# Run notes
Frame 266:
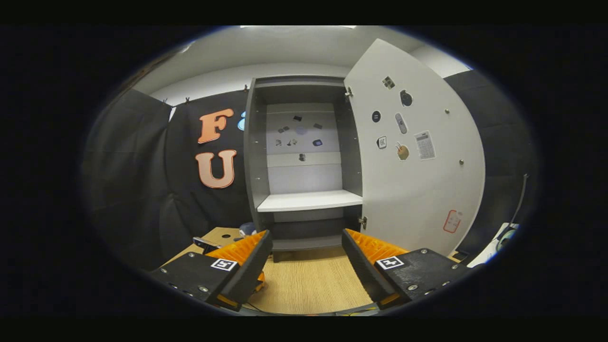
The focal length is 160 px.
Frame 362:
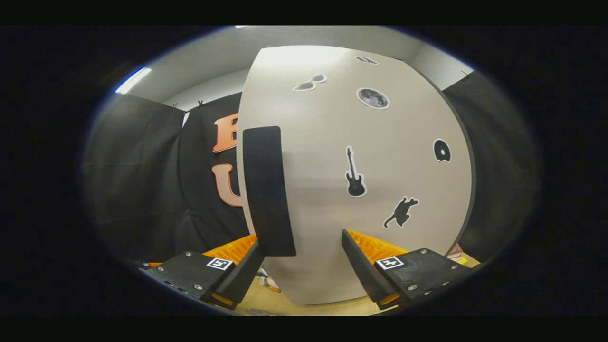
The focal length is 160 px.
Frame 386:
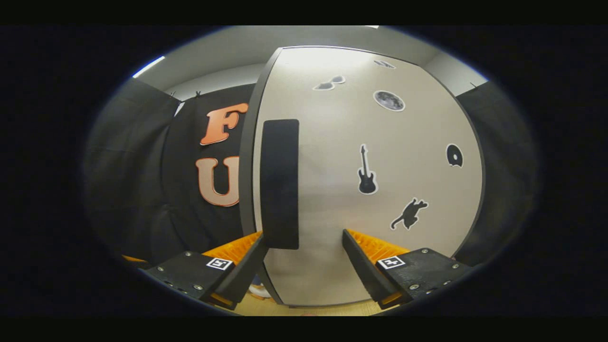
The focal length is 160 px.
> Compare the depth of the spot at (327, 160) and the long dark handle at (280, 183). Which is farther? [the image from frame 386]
The spot at (327, 160).
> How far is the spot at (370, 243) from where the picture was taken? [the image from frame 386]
11.1 cm.
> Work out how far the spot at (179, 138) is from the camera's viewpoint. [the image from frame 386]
67.3 cm.
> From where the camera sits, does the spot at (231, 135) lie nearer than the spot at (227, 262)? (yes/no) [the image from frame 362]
No.
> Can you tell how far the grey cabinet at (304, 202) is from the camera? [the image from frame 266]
55.6 cm.
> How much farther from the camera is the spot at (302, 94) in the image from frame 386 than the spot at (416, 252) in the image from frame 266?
10.4 cm.
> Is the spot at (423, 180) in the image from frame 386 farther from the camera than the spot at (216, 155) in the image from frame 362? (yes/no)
No.
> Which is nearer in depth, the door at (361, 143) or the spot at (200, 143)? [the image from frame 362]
The door at (361, 143).
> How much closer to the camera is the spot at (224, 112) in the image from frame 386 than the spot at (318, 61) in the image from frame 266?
70.9 cm.
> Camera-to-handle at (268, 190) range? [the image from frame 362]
12.0 cm.
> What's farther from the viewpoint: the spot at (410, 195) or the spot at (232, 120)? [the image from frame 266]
The spot at (232, 120).
